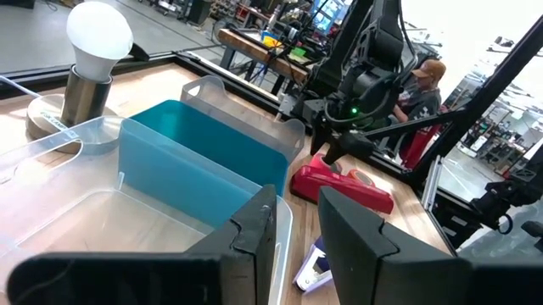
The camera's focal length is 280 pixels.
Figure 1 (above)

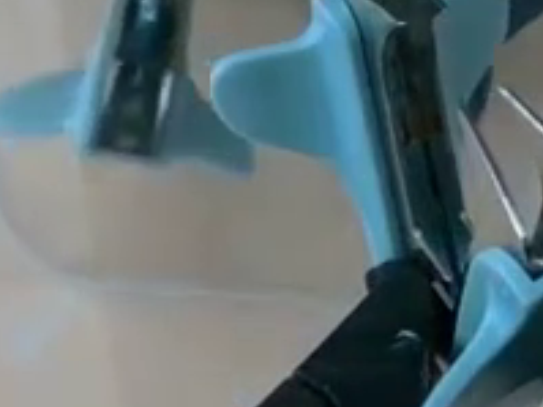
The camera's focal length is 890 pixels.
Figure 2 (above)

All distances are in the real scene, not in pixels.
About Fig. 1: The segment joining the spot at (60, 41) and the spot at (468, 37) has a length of 4578 mm.
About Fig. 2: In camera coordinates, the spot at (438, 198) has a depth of 100 mm.
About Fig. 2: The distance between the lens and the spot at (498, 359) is 72 mm.
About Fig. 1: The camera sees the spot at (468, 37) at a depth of 3432 mm.
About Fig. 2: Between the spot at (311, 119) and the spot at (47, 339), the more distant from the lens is the spot at (47, 339).
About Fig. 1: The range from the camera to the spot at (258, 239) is 66 mm.
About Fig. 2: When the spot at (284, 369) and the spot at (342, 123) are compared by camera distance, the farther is the spot at (284, 369).
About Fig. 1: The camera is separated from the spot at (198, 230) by 302 mm.
